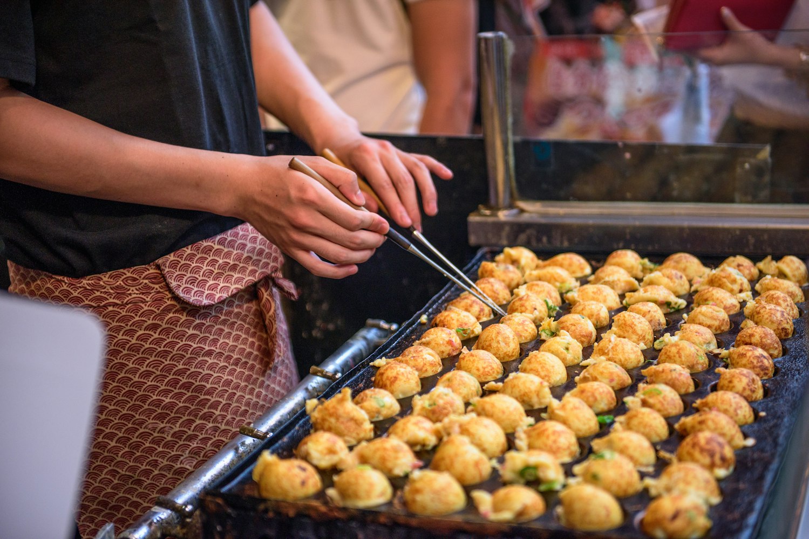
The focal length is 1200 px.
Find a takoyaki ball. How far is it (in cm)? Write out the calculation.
Pixel: (685, 482)
Endpoints: (644, 478), (718, 486)
Size in pixels = sqrt((718 - 644)^2 + (486 - 478)^2) = 74 px
Actual size ≈ 4.9 cm
Distance = focal length * actual size / size in pixels = 1200 * 4.9 / 74 = 79.5 cm
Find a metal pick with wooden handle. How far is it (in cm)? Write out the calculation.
Pixel: (390, 232)
Endpoints: (290, 161), (505, 314)
Size in pixels = sqrt((505 - 290)^2 + (314 - 161)^2) = 264 px
Actual size ≈ 21.4 cm
Distance = focal length * actual size / size in pixels = 1200 * 21.4 / 264 = 97.3 cm
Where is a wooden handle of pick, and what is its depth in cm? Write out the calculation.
Pixel: (321, 181)
Endpoints: (291, 160), (366, 211)
Size in pixels = sqrt((366 - 291)^2 + (211 - 160)^2) = 91 px
Actual size ≈ 7.1 cm
Distance = focal length * actual size / size in pixels = 1200 * 7.1 / 91 = 93.6 cm
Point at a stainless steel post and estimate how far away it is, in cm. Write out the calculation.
Pixel: (497, 117)
Endpoints: (492, 32), (502, 209)
Size in pixels = sqrt((502 - 492)^2 + (209 - 32)^2) = 177 px
Actual size ≈ 18.4 cm
Distance = focal length * actual size / size in pixels = 1200 * 18.4 / 177 = 124.7 cm
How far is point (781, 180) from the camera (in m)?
1.180
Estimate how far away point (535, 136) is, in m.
1.259
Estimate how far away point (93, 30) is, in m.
0.961
